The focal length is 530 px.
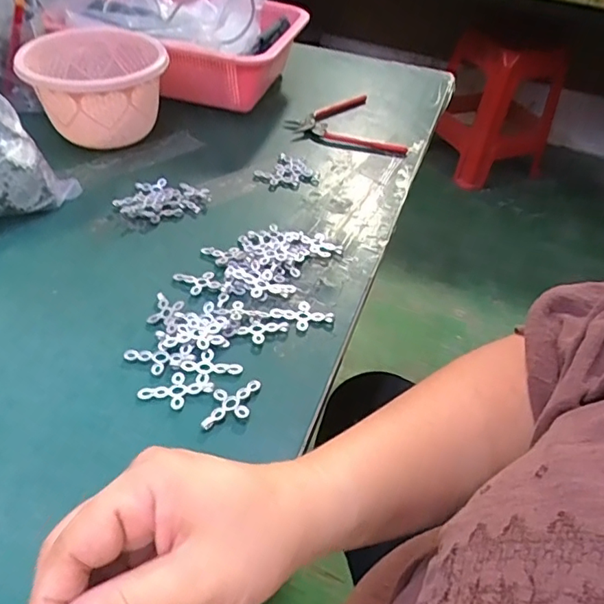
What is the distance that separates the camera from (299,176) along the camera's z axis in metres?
0.558

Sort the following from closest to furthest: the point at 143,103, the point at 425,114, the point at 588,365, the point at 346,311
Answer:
the point at 588,365, the point at 346,311, the point at 143,103, the point at 425,114

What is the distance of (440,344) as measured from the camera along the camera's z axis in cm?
138.2

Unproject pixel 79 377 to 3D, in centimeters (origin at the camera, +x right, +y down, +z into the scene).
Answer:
(-15.3, 5.2, 36.4)

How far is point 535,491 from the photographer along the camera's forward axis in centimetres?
20.3

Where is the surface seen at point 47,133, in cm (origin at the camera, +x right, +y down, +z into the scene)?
(-29.0, -19.1, 60.1)

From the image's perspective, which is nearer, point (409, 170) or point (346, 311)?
point (346, 311)

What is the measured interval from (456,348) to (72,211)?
110.4 cm

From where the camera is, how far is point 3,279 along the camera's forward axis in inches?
16.79

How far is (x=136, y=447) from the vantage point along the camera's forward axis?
332mm

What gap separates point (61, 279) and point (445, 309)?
3.982 ft

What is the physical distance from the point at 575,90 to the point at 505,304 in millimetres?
939

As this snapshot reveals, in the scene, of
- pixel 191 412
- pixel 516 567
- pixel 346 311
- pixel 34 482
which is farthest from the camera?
pixel 346 311

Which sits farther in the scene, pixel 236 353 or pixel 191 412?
pixel 236 353

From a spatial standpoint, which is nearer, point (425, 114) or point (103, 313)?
point (103, 313)

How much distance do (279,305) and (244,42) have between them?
399mm

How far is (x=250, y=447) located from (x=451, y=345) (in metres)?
1.132

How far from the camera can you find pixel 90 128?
21.32 inches

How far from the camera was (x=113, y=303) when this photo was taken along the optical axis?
1.360ft

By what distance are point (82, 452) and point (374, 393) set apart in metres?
0.368

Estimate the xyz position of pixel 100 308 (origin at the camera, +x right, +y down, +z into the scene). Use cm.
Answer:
(-15.6, 0.5, 41.0)

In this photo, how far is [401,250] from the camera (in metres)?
1.611

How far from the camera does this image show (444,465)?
26.9cm
